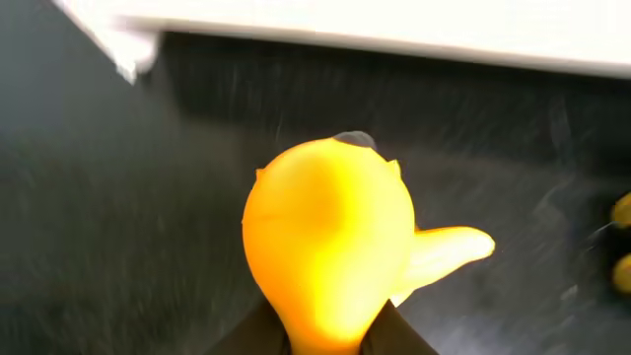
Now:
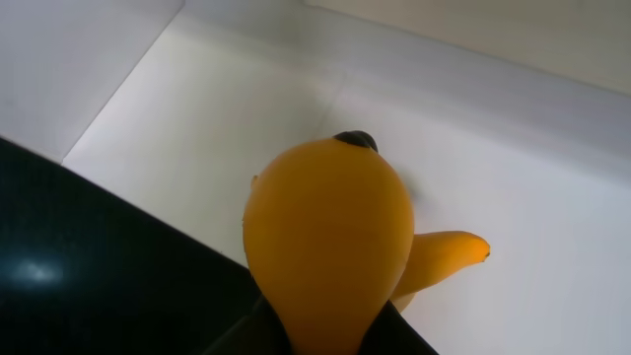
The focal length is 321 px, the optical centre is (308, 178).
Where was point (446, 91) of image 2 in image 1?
out of view
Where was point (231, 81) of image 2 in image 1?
out of view
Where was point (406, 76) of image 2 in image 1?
out of view
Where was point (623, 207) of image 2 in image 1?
out of view
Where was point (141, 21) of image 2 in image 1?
out of view
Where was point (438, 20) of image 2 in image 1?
out of view
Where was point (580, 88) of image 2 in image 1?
out of view
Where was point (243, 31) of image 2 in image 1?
out of view
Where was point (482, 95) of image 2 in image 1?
out of view
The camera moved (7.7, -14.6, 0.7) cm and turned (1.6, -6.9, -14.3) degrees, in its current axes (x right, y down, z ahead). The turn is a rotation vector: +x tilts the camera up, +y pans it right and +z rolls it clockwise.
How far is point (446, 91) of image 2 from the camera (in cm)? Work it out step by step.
Same point in image 1: out of view, so can't triangulate
Depth ≈ 20.9 cm
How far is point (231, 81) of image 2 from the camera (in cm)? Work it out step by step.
Same point in image 1: out of view, so can't triangulate
Depth ≈ 23.5 cm
